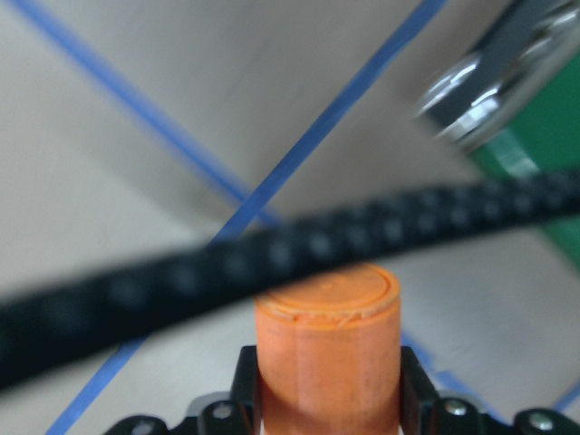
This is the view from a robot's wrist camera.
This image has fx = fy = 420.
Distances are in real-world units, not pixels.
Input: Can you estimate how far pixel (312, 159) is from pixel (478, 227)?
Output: approximately 4.0 inches
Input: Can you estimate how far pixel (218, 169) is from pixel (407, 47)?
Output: approximately 4.6 inches
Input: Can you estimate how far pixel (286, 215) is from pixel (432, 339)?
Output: approximately 4.6 inches
